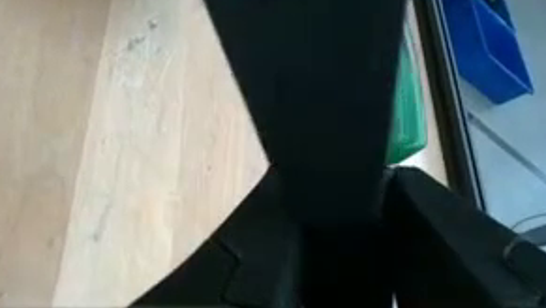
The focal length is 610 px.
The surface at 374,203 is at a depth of 8.3cm.
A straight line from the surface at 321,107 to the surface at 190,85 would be 22.6cm long.
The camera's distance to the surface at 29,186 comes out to 21.5cm.
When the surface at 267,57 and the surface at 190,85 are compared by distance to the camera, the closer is the surface at 267,57.
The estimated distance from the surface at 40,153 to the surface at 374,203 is 17.2cm.
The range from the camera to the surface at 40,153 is 22.3cm.
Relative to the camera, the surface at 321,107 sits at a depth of 7.5cm.
